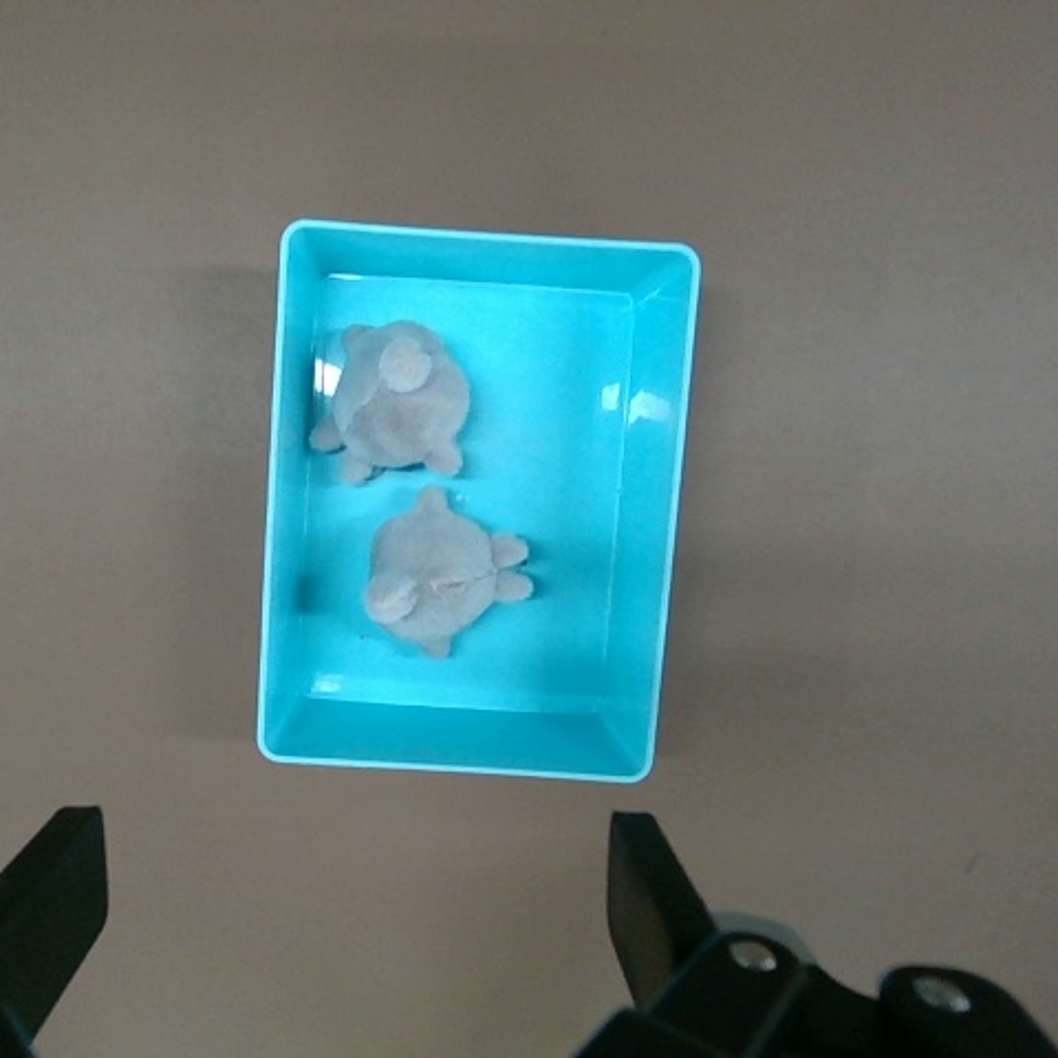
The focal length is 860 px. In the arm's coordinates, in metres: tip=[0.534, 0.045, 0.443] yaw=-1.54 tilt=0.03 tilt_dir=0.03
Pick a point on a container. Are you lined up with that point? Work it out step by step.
Container: pixel (651, 505)
Spot straight below the gripper: (394, 604)
Gap right in the image: about 0.163 m
Gap up in the image: about 0.056 m
Image right, in the arm's axes = (cos(yaw), sin(yaw)) = (cos(-1.54), sin(-1.54)) = (0.031, -1.000)
Image up, in the arm's axes = (-sin(yaw), cos(yaw)) = (1.000, 0.031)
Move = gap right * image right + gap up * image up = 0.163 * (0.031, -1.000) + 0.056 * (1.000, 0.031) = (0.061, -0.161) m
Goal = tip + move = (0.534, 0.045) + (0.061, -0.161) = (0.595, -0.116) m
Length of the move = sqrt(0.061^2 + (-0.161)^2) = 0.172 m
Lined up (within 0.02 m)? 0.172 >= 0.02, so no
